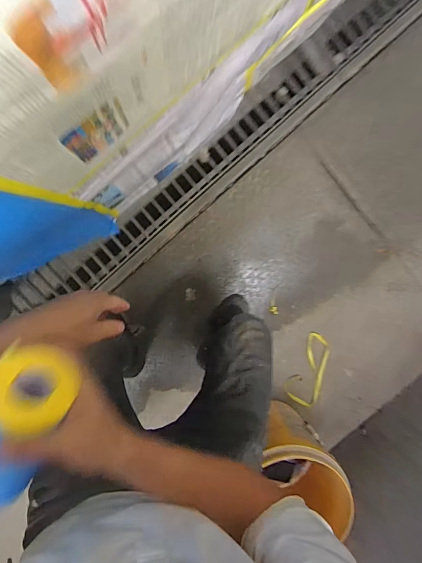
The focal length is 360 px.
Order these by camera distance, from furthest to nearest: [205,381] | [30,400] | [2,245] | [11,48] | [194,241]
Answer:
1. [194,241]
2. [205,381]
3. [2,245]
4. [30,400]
5. [11,48]

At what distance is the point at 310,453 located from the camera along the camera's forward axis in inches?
33.62

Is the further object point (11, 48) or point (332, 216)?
point (332, 216)

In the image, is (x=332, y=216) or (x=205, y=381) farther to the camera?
(x=332, y=216)

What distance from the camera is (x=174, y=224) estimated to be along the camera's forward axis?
3.571ft

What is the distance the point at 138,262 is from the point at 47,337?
27.31 inches

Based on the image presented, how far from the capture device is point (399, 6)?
40.28 inches

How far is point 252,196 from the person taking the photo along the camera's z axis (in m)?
1.093

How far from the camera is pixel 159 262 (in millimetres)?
1103

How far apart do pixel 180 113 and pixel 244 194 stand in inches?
22.75

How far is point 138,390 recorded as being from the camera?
1135 mm

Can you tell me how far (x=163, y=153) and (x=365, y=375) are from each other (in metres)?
0.943

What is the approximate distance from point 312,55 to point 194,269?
73.9 centimetres

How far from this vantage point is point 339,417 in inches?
45.70

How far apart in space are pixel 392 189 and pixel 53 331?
41.78 inches

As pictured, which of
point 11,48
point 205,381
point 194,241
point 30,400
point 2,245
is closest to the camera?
point 11,48

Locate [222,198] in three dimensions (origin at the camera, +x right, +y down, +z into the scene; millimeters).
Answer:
(33, -250, 1076)

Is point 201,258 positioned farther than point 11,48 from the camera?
Yes

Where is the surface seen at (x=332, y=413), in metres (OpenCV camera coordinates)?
(0.399, 0.432, 1.166)

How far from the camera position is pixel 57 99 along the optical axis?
0.285m

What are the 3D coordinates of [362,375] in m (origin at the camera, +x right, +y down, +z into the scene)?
(0.490, 0.304, 1.151)

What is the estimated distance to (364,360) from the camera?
45.04 inches

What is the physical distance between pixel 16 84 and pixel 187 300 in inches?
36.49
